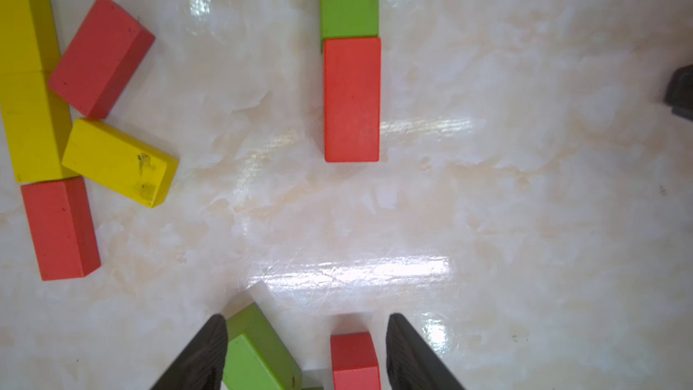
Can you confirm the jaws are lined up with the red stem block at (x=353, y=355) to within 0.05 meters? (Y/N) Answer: N.
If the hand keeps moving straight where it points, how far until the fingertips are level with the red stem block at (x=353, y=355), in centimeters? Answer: About 4.3 centimeters, forward only.
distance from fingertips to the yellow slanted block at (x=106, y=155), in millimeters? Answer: Approximately 153 millimeters.
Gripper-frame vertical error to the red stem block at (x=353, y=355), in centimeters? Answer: You'd move 8.8 centimeters down.
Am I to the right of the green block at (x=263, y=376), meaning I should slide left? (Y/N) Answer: Y.
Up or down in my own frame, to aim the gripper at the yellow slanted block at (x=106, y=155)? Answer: The gripper should go up.
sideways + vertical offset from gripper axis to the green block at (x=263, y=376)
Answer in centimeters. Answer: The gripper should go 2.7 centimeters left and 9.1 centimeters down.
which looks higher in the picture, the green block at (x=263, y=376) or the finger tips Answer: In the picture, the finger tips appear higher than the green block at (x=263, y=376).
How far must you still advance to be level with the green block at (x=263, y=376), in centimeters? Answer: Estimated 3.3 centimeters.
